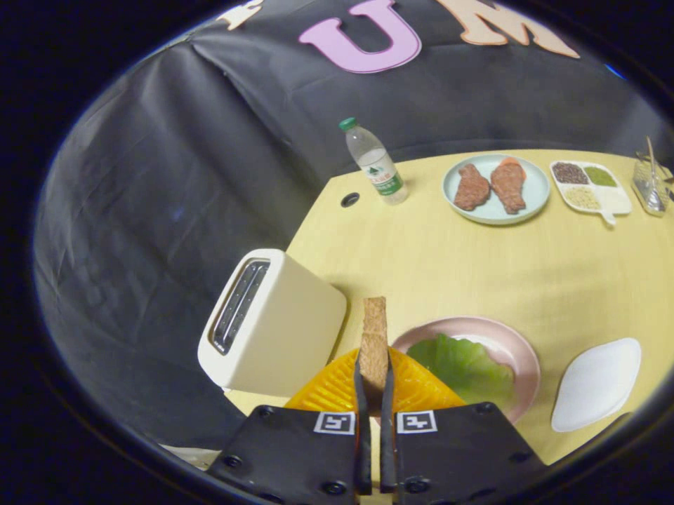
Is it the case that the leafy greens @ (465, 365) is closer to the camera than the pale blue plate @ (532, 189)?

Yes.

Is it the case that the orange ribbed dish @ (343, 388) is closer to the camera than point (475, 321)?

Yes.

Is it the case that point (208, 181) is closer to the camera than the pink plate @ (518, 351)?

No.

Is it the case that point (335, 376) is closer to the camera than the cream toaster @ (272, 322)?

Yes.

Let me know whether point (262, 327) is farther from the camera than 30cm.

No.

